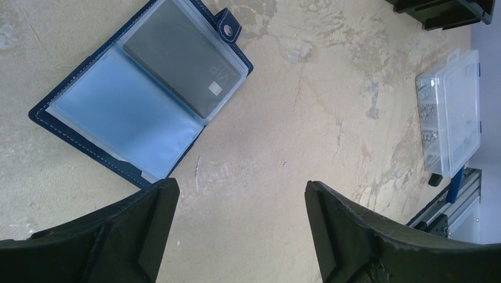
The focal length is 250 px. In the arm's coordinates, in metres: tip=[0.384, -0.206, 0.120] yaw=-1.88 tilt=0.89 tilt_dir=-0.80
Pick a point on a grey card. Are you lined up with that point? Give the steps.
Grey card: pixel (178, 56)
Spot straight below the gripper: (188, 160)
Gap right in the image ≈ -0.014 m
Gap up in the image ≈ 0.089 m
Image right, in the arm's axes = (cos(yaw), sin(yaw)) = (cos(-1.88), sin(-1.88)) = (-0.304, -0.953)
Image up, in the arm's axes = (-sin(yaw), cos(yaw)) = (0.953, -0.304)
Move = gap right · image right + gap up · image up = -0.014 · (-0.304, -0.953) + 0.089 · (0.953, -0.304) = (0.089, -0.014) m
New position = tip + move = (0.384, -0.206) + (0.089, -0.014) = (0.473, -0.220) m
Distance to move = √(0.089² + (-0.014)²) = 0.090 m
Lined up (within 0.02 m)? 0.090 ≥ 0.02, so no
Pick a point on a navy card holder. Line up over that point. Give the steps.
Navy card holder: pixel (89, 126)
Spot straight below the gripper: (188, 160)
Gap right in the image ≈ -0.076 m
Gap up in the image ≈ 0.032 m
Image right, in the arm's axes = (cos(yaw), sin(yaw)) = (cos(-1.88), sin(-1.88)) = (-0.304, -0.953)
Image up, in the arm's axes = (-sin(yaw), cos(yaw)) = (0.953, -0.304)
Move = gap right · image right + gap up · image up = -0.076 · (-0.304, -0.953) + 0.032 · (0.953, -0.304) = (0.054, 0.063) m
New position = tip + move = (0.384, -0.206) + (0.054, 0.063) = (0.438, -0.143) m
Distance to move = √(0.054² + 0.063²) = 0.083 m
Lined up before the move (within 0.02 m)? 0.083 ≥ 0.02, so no
